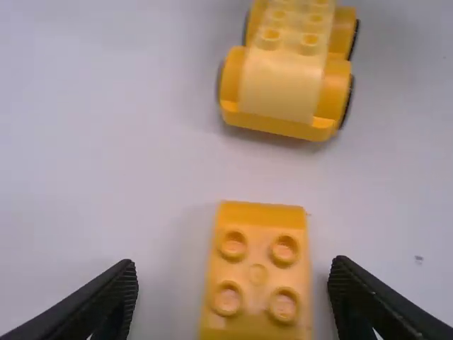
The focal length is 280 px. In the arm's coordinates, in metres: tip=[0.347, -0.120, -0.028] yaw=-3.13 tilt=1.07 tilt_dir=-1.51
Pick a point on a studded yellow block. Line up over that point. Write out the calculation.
Studded yellow block: pixel (257, 299)
Where the gripper would land: (233, 273)
Error right in the picture ~ 0.008 m
Error up in the picture ~ -0.010 m
Picture right, in the arm's axes = (cos(yaw), sin(yaw)) = (cos(-3.13), sin(-3.13)) = (-1.000, -0.012)
Picture up, in the arm's axes = (-sin(yaw), cos(yaw)) = (0.012, -1.000)
Move = error right * picture right + error up * picture up = 0.008 * (-1.000, -0.012) + (-0.010) * (0.012, -1.000) = (-0.008, 0.010) m
New position = tip + move = (0.347, -0.120) + (-0.008, 0.010) = (0.339, -0.110) m
Distance to move = sqrt((-0.008)**2 + 0.010**2) = 0.013 m
Lined up already (within 0.02 m)? 0.013 < 0.02, so yes
